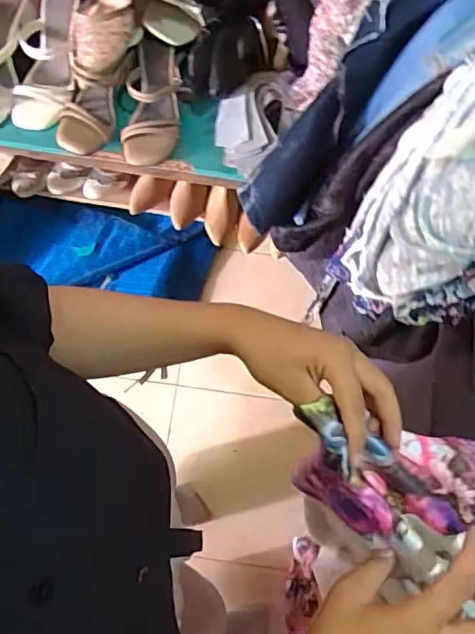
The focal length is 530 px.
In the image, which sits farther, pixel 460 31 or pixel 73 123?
pixel 73 123

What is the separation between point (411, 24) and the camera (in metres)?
0.506

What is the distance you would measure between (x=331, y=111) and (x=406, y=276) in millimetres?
187

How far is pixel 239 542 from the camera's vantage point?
1.232 meters

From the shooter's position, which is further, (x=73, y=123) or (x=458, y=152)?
(x=73, y=123)

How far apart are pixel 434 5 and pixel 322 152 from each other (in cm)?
15.9

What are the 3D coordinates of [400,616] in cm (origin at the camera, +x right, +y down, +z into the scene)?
(9.7, 18.1, 31.3)

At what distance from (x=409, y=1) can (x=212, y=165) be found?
0.399 metres

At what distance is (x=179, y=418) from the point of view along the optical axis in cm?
135.3

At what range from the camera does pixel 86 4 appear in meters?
0.835

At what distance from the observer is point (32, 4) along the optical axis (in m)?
0.890

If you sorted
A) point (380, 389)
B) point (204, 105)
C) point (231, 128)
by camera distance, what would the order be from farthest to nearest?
point (204, 105) > point (231, 128) > point (380, 389)

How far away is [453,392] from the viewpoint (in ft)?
2.466

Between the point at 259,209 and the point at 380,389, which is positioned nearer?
the point at 380,389

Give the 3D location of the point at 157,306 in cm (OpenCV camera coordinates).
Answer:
(-6.4, -0.8, 41.6)

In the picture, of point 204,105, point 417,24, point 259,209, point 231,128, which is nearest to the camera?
point 417,24

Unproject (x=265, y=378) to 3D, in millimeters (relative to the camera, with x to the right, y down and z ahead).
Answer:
(20, 44, 374)

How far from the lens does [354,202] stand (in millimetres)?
595

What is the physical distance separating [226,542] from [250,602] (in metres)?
0.153

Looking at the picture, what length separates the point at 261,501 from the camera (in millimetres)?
1256

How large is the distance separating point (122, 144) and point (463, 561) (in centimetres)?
74.6

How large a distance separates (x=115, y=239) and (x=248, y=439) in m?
0.638

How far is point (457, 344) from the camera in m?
0.734
